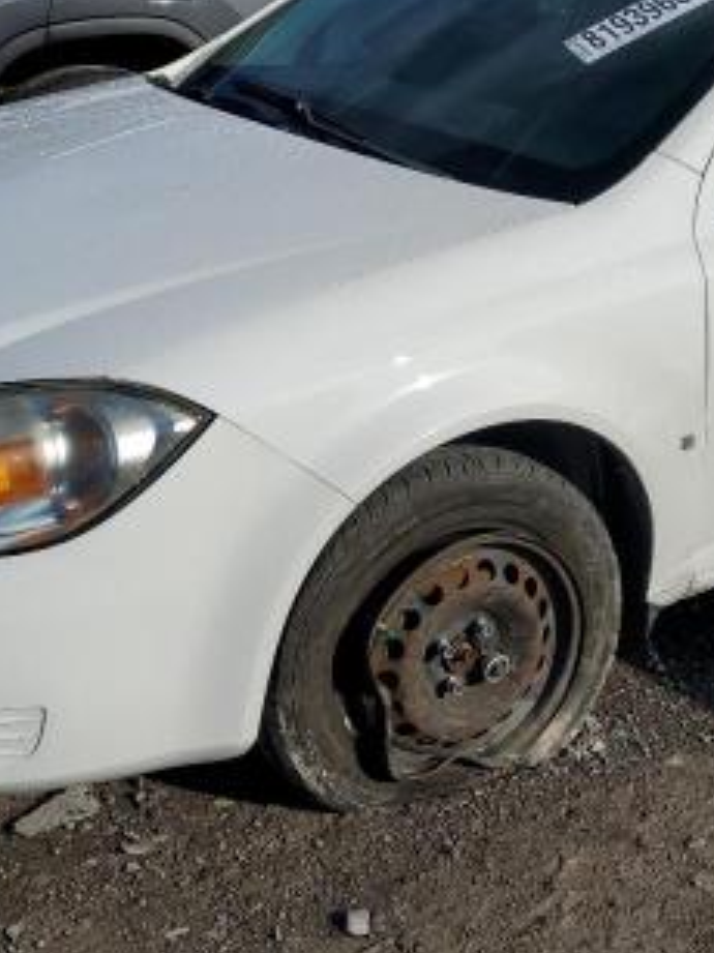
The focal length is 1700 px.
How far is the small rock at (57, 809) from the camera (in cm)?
306.3
